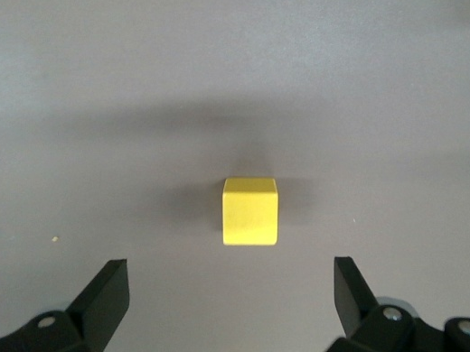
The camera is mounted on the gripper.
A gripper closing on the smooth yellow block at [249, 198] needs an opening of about 4.8cm.
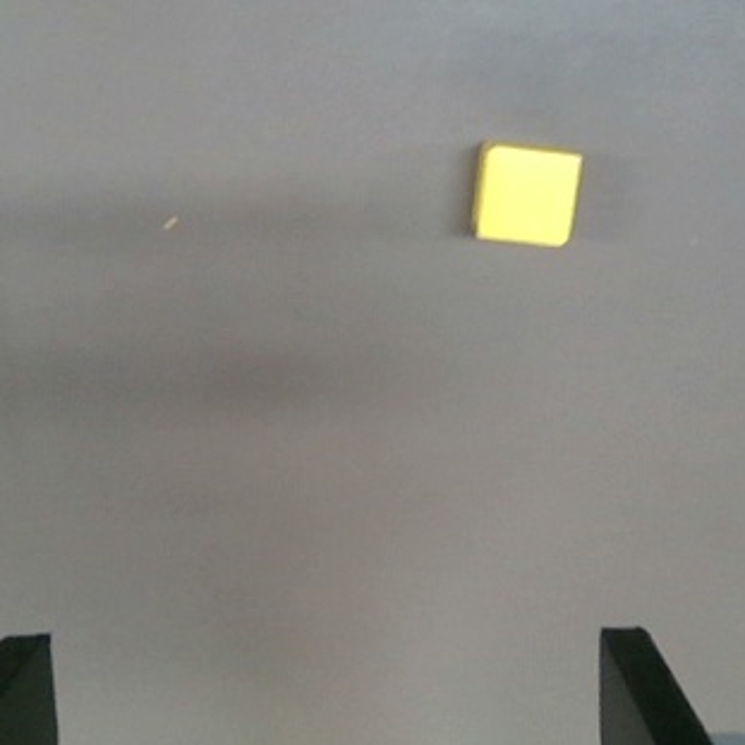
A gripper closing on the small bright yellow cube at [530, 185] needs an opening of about 5.4cm.
